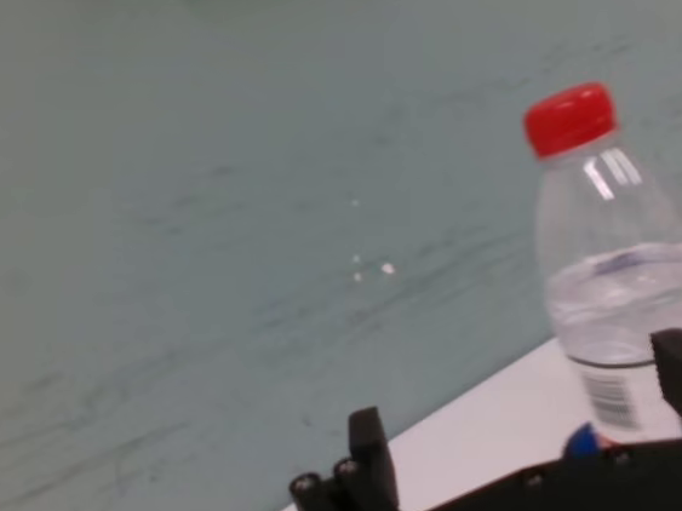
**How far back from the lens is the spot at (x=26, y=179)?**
About 45.5 centimetres.

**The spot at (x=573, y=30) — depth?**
About 62.8 centimetres.

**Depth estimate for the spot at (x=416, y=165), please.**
About 56.9 centimetres.

